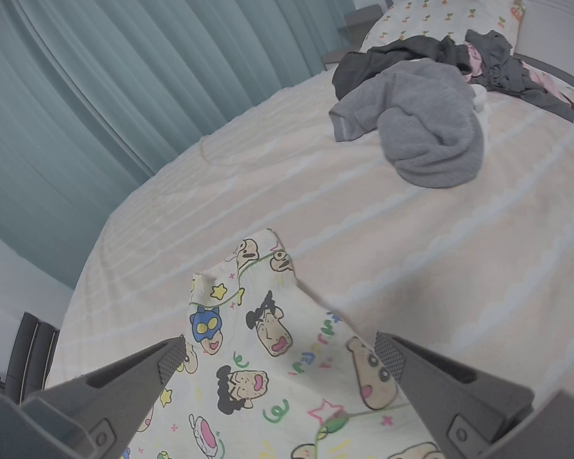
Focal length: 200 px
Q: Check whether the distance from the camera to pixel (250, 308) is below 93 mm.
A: No
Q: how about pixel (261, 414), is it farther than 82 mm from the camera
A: Yes
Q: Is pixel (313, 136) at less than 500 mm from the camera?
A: Yes
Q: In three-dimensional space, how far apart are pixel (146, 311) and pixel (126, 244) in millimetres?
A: 364 mm
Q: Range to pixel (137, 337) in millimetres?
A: 246 mm
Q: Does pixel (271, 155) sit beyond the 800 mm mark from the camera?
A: No
